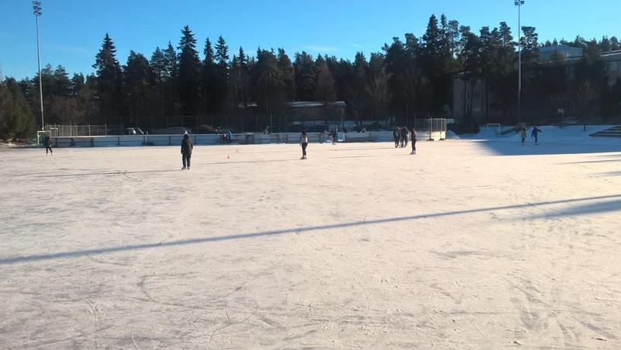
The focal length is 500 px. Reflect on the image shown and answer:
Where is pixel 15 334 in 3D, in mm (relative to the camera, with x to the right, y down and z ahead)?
(-2341, 1270, 3943)

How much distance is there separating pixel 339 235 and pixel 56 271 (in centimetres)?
385

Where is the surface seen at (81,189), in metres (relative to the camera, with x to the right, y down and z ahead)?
(-6.41, 0.40, 13.97)

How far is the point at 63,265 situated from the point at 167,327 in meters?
2.67

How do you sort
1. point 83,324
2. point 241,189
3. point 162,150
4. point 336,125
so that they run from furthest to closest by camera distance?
point 336,125
point 162,150
point 241,189
point 83,324

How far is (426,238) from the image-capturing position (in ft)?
23.8

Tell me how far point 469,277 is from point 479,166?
15463mm

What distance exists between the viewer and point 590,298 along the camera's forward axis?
15.1ft

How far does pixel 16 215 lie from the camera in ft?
31.6

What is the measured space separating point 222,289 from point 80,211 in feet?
20.7

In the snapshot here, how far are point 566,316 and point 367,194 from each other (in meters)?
7.91

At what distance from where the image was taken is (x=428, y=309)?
4.40 meters

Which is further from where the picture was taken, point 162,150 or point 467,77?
point 467,77

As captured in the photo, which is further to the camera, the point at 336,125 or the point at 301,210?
the point at 336,125

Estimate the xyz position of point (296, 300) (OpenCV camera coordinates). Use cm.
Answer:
(-13, 119, 468)

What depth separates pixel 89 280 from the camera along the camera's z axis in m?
5.36

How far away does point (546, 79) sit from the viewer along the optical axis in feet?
218

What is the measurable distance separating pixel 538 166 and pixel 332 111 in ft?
201

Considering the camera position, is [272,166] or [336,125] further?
[336,125]

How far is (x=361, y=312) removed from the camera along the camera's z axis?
14.3 feet

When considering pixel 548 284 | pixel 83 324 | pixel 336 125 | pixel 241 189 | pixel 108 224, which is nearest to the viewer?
pixel 83 324

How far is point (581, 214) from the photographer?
8876 millimetres

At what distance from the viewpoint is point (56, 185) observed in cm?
1498
